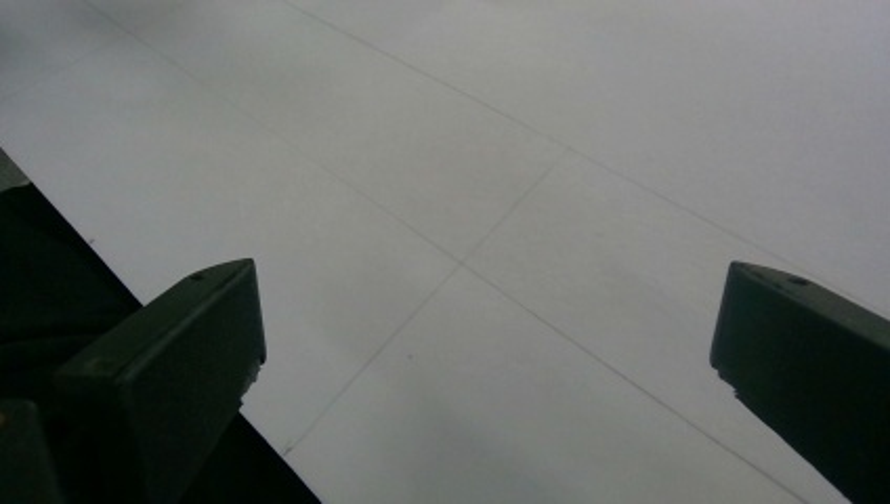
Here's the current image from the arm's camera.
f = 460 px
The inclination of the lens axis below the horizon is 58 degrees.
